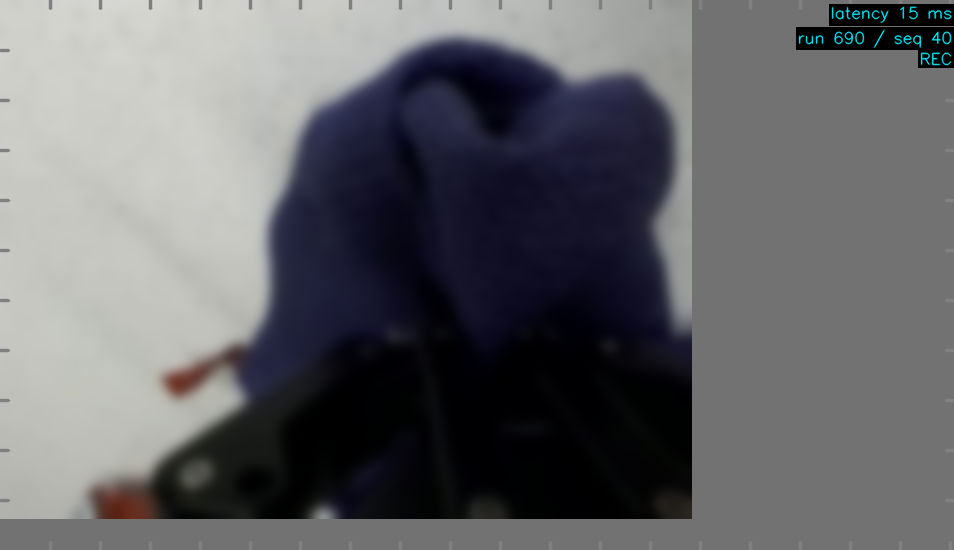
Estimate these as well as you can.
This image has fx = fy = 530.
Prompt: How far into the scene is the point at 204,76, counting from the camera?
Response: approximately 18.8 centimetres

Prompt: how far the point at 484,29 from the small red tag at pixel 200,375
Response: approximately 18.8 centimetres

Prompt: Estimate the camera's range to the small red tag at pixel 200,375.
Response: approximately 24.8 centimetres

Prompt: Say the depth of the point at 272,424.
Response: approximately 9.6 centimetres

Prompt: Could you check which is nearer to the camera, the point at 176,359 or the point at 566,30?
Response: the point at 566,30

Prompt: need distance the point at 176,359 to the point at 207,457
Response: approximately 17.1 centimetres

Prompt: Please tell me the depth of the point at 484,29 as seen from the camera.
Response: approximately 15.9 centimetres

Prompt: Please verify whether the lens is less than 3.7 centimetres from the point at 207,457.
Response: no

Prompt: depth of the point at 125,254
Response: approximately 23.2 centimetres

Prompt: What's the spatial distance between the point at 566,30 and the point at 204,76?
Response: approximately 12.0 centimetres

